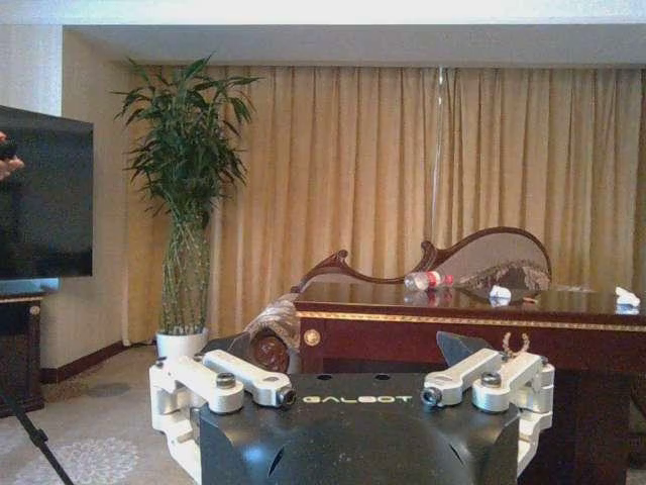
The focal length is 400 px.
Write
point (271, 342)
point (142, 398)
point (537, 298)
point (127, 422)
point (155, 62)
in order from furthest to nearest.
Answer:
point (155, 62)
point (142, 398)
point (127, 422)
point (271, 342)
point (537, 298)

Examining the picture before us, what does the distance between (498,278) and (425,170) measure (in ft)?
3.782

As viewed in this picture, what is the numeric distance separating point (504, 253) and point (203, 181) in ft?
6.460

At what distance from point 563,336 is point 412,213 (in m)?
2.176

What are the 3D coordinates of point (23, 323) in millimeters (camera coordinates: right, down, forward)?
(-1610, 405, 2105)

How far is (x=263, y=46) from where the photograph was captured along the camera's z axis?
2.786m

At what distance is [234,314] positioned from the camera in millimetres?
3261

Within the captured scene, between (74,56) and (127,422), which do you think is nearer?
(127,422)

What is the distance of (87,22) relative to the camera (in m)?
2.477

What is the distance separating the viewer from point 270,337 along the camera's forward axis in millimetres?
1735

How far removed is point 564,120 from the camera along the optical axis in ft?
10.250

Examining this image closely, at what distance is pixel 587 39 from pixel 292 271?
8.486ft

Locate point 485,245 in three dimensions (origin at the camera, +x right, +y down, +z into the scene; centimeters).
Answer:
(105.0, -1.9, 260.3)

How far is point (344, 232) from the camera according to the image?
320.1 centimetres

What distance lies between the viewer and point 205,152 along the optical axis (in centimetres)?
253.6

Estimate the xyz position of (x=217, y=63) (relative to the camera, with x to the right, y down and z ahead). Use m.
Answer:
(-0.846, -1.454, 3.112)

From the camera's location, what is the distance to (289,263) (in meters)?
3.237

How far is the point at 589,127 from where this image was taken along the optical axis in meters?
3.117

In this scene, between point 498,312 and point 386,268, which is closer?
point 498,312

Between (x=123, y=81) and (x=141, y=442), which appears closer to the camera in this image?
(x=141, y=442)

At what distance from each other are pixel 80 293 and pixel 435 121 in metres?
2.925

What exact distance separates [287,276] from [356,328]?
2198mm

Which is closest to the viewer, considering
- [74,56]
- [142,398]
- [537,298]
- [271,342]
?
[537,298]
